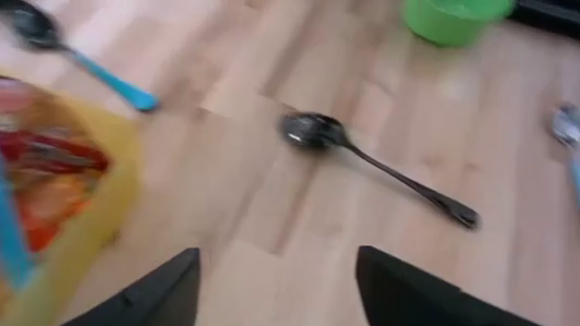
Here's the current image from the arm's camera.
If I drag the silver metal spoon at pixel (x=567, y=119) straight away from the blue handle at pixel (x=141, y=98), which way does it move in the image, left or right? Right.
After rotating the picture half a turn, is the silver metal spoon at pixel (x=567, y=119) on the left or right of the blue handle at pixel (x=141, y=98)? Left.
